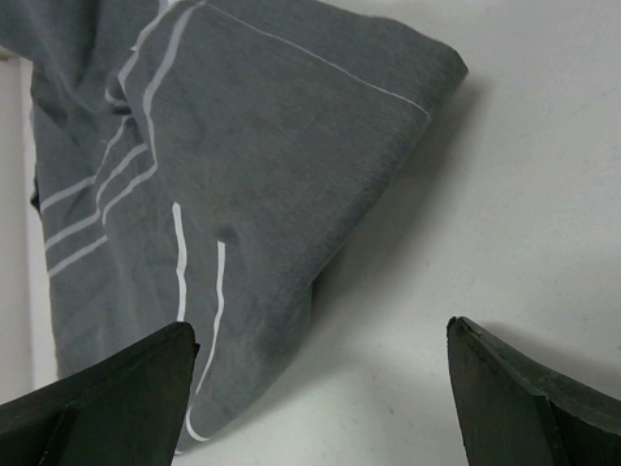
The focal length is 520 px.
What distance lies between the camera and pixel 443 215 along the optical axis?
0.168 meters

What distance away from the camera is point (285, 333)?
6.76 inches

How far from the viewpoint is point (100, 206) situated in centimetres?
39.4

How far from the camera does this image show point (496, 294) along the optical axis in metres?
0.153

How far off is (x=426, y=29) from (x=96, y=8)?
0.701 ft

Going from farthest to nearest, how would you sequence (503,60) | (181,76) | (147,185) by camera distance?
(147,185)
(181,76)
(503,60)

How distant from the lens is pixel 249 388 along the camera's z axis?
8.02 inches

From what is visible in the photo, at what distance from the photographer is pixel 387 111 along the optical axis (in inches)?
6.25

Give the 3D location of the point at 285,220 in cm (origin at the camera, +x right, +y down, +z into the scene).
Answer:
(-0.8, -0.4, 16.5)

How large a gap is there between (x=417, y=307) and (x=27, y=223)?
0.658 metres

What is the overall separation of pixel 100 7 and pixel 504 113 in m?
0.251

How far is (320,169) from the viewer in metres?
0.166

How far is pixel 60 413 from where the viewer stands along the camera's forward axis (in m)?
0.082

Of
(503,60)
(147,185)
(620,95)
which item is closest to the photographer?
(620,95)

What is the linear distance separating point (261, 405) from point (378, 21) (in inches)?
7.19

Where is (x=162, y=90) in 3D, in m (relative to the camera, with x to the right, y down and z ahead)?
(-0.074, -0.071, 0.264)

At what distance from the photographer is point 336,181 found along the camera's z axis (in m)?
0.159

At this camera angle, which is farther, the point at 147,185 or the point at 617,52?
the point at 147,185

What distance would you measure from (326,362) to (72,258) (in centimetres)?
28.8

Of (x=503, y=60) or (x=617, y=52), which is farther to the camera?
(x=503, y=60)

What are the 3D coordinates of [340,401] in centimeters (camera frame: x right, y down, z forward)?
(1.2, 6.9, 20.7)

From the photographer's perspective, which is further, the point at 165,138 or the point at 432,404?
the point at 165,138
